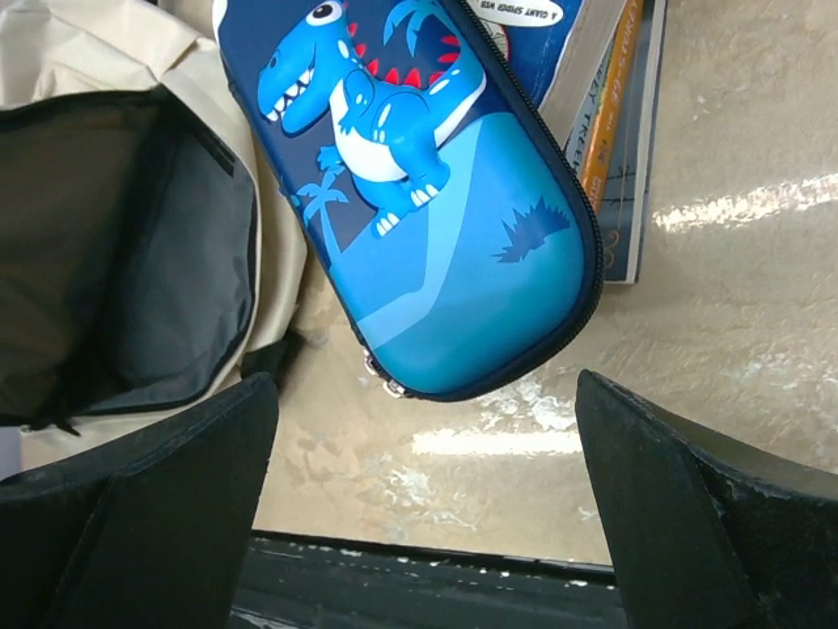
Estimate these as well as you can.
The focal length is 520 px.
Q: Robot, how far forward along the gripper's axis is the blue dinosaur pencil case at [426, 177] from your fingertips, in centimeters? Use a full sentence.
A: The forward distance from the fingertips along the gripper's axis to the blue dinosaur pencil case at [426, 177] is 6.0 cm.
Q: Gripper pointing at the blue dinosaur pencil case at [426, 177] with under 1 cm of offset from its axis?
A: no
